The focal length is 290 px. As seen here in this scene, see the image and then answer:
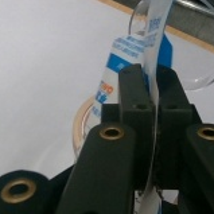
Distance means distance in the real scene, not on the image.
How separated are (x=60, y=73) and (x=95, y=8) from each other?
0.143m

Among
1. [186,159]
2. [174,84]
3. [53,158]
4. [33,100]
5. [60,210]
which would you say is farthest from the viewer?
[33,100]

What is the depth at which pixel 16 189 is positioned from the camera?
6.4 centimetres

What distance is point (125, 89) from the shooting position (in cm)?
10.0

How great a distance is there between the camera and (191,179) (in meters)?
0.077

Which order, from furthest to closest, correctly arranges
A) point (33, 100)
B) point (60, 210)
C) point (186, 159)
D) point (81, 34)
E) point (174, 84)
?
point (81, 34)
point (33, 100)
point (174, 84)
point (186, 159)
point (60, 210)

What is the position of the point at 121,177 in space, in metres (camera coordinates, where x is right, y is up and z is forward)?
(0.003, -0.015, 0.063)

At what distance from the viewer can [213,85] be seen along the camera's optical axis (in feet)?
1.253

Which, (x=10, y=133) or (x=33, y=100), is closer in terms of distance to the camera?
(x=10, y=133)

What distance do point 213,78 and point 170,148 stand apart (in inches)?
5.31

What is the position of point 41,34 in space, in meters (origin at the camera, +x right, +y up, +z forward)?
(-0.093, 0.104, 0.418)

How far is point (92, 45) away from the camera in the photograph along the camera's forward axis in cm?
41.1

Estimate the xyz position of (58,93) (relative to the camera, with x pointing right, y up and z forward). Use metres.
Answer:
(-0.058, 0.017, 0.360)

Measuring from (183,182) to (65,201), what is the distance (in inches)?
1.56

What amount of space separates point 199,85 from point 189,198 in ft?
0.498

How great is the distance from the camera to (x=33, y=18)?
43.6 cm

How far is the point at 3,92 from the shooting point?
35.6 centimetres

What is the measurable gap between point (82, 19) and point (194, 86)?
0.271m

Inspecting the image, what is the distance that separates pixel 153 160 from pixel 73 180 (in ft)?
0.118

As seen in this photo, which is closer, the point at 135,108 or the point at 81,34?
the point at 135,108

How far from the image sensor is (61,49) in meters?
0.403

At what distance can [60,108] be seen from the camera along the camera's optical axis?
34.8 centimetres

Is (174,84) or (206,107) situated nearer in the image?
(174,84)
